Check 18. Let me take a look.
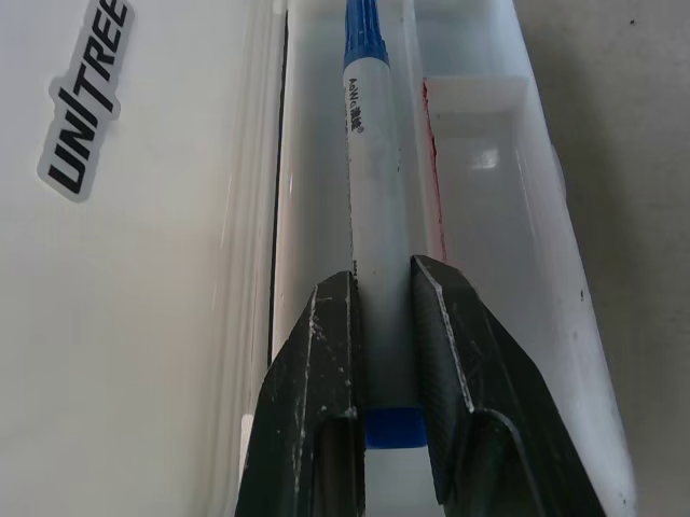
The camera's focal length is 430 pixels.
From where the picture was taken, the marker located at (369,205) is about 10.0 cm away.
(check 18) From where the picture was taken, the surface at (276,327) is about 11.6 cm away.
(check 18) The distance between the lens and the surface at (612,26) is 18.1 cm.
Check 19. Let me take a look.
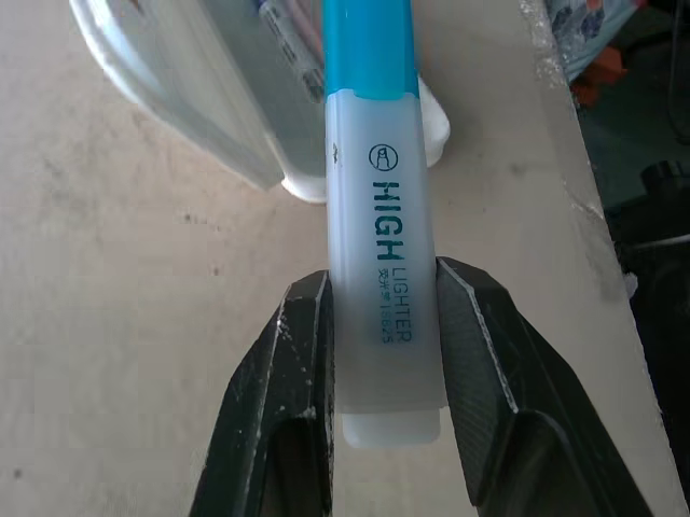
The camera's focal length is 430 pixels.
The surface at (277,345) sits 6.9 cm from the camera.
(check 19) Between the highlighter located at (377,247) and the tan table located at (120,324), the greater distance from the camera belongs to the tan table.
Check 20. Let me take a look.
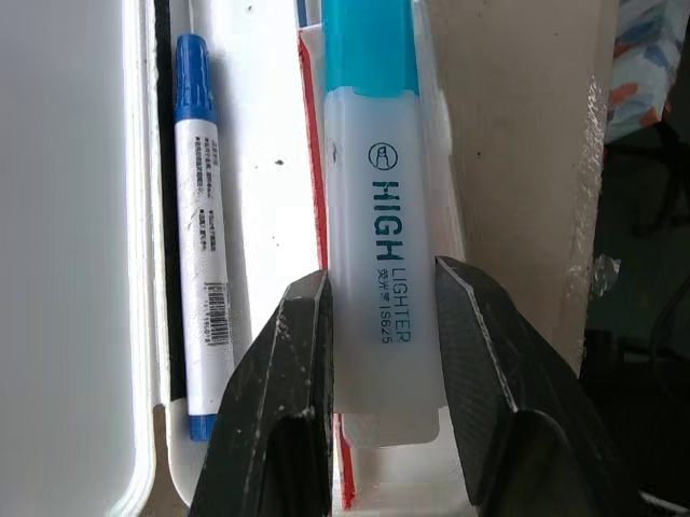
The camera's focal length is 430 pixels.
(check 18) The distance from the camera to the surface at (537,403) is 6.0 cm.
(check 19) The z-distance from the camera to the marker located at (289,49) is 20.5 cm.
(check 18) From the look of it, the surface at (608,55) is 17.4 cm from the camera.
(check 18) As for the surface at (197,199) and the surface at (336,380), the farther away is the surface at (197,199).
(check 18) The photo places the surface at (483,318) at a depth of 7.0 cm.
